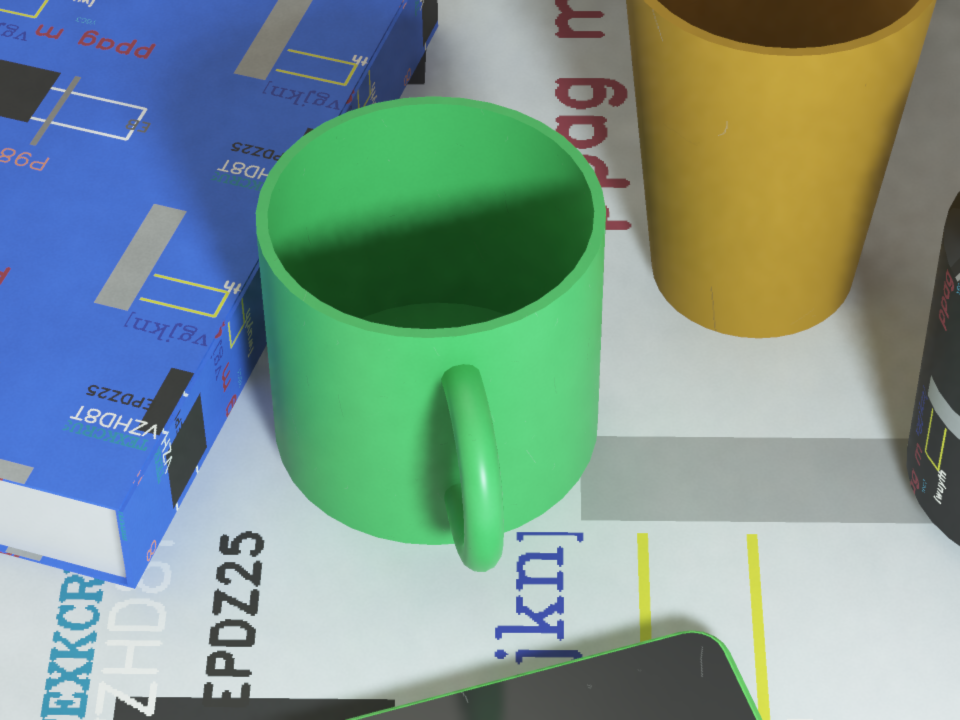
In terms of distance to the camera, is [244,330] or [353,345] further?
[244,330]

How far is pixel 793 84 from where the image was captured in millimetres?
668

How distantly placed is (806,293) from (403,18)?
0.158 metres

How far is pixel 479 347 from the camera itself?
2.125 ft

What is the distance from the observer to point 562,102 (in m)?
0.822

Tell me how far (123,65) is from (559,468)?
19.2cm

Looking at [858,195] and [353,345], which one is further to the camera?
[858,195]

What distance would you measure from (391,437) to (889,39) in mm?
161

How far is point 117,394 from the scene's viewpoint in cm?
69.5

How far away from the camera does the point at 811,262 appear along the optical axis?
0.728 m

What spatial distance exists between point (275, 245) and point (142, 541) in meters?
0.084

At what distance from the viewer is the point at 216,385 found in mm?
716

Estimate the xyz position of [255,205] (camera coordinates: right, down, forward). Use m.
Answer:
(-0.063, -0.043, 0.744)

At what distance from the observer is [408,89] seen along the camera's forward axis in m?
0.826

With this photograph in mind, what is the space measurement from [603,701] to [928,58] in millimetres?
277

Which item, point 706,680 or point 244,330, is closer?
point 706,680

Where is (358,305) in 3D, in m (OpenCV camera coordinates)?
(-0.034, -0.015, 0.748)

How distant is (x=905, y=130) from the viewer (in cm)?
81.2

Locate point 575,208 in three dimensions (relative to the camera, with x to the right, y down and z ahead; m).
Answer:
(0.025, -0.040, 0.696)

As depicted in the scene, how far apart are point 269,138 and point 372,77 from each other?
0.146ft

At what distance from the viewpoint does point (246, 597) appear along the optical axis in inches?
27.11
